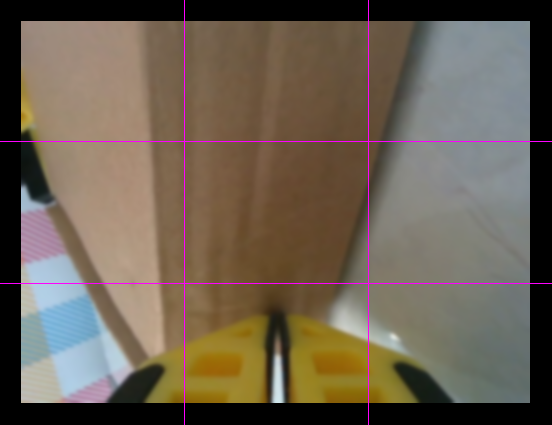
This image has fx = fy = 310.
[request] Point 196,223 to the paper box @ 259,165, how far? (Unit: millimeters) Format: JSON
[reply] {"estimate_mm": 19}
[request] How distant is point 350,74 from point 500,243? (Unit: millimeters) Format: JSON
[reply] {"estimate_mm": 47}
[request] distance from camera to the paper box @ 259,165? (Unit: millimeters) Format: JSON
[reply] {"estimate_mm": 68}
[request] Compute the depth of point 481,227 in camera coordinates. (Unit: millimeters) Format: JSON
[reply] {"estimate_mm": 66}
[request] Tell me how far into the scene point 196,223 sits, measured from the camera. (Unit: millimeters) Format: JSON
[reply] {"estimate_mm": 70}
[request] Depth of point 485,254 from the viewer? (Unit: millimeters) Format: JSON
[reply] {"estimate_mm": 66}
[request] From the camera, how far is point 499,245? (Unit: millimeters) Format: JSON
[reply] {"estimate_mm": 64}
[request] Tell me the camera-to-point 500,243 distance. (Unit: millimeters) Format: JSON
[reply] {"estimate_mm": 64}
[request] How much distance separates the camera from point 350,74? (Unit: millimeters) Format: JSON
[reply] {"estimate_mm": 65}
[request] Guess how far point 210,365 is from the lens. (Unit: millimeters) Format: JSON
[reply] {"estimate_mm": 68}
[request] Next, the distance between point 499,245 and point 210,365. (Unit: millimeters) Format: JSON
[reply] {"estimate_mm": 66}
